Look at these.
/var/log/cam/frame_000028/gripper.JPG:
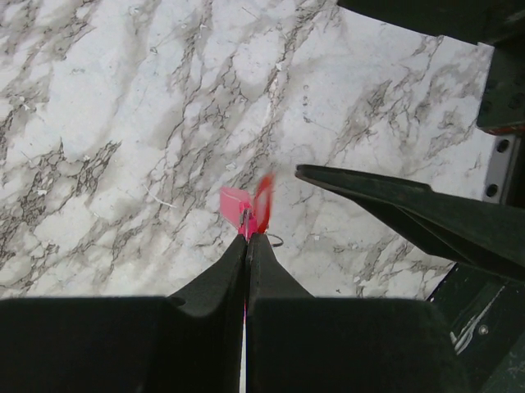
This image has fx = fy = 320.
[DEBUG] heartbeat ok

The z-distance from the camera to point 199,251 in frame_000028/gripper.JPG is 34.4 cm.
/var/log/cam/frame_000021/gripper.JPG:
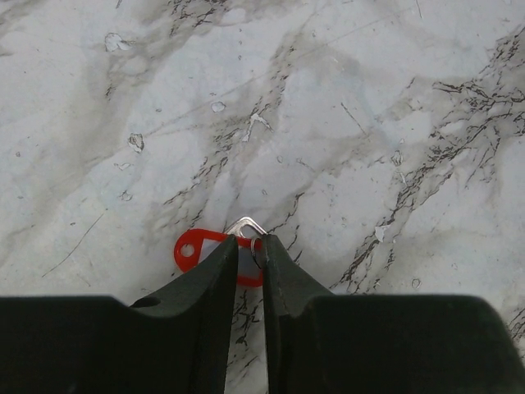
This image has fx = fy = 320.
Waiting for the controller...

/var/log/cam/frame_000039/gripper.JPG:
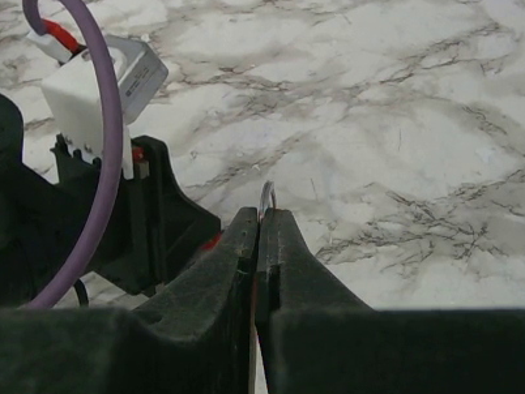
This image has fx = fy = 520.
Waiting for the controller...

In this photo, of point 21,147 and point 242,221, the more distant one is point 21,147.
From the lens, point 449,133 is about 42.0 cm away.
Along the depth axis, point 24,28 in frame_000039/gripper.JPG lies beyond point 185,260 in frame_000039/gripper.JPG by 18.4 cm.
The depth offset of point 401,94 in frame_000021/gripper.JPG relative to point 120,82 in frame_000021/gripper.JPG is 3.8 cm.
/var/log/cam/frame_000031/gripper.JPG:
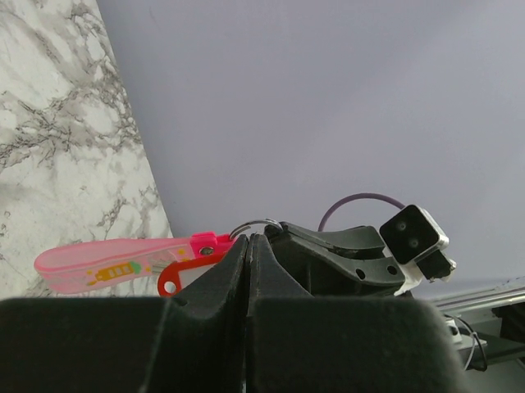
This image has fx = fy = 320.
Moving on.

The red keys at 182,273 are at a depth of 16.7 cm.
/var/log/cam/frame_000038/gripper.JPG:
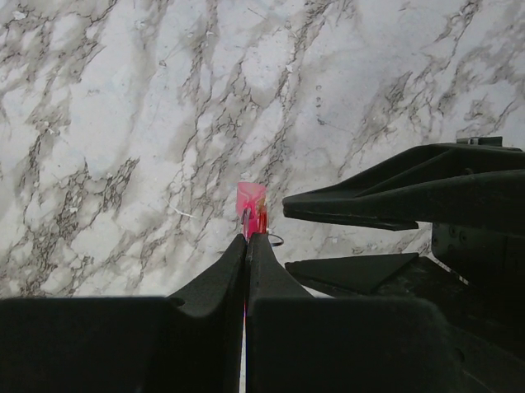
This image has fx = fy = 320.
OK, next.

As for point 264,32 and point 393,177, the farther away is point 264,32.
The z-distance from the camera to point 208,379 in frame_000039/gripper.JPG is 5.1 cm.
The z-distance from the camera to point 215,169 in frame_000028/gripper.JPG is 34.5 cm.
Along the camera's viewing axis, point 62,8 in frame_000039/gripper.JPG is 55.4 cm out.
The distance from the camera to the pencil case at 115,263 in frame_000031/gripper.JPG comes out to 16.2 cm.
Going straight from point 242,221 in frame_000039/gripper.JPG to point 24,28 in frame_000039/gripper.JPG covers 52.3 cm.
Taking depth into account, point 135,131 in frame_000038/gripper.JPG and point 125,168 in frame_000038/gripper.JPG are 4.1 cm apart.
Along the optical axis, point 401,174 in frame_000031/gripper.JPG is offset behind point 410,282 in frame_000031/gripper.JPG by 44.5 cm.
